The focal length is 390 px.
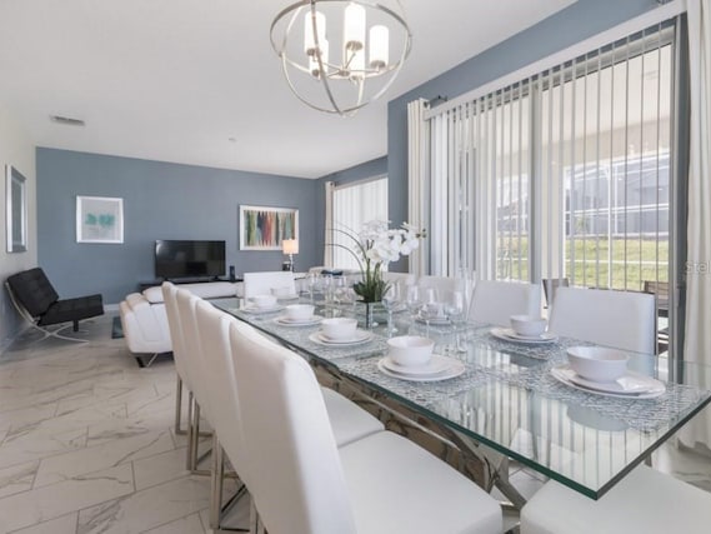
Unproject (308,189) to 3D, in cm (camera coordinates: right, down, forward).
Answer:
(-101, -165, 831)

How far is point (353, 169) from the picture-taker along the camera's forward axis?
7.21 metres

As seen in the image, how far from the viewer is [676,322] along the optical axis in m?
2.10

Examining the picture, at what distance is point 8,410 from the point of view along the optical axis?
8.57 feet

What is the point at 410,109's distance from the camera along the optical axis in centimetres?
369

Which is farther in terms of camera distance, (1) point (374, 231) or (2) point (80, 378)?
(2) point (80, 378)

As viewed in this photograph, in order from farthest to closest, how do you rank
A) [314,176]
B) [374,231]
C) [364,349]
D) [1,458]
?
1. [314,176]
2. [1,458]
3. [374,231]
4. [364,349]

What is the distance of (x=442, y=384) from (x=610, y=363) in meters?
0.43

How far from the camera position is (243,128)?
16.2 ft

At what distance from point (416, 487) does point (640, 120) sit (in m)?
2.38

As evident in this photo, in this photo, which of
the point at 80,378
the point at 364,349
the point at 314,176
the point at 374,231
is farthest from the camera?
the point at 314,176

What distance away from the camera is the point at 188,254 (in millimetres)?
6833

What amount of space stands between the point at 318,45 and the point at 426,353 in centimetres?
132

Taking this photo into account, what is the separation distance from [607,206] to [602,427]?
1.95 metres

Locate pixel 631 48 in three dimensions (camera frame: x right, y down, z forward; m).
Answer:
(1.60, -1.27, 2.24)

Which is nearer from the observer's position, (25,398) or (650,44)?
(650,44)

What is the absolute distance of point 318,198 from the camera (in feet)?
27.4

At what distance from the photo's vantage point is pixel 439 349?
1427 millimetres

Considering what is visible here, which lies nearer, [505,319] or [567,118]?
[505,319]

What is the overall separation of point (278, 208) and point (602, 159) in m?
6.40

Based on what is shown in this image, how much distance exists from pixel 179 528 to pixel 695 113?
3.00 metres

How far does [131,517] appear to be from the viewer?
1592 mm

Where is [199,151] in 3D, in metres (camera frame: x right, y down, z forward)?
(-2.45, -1.80, 6.13)
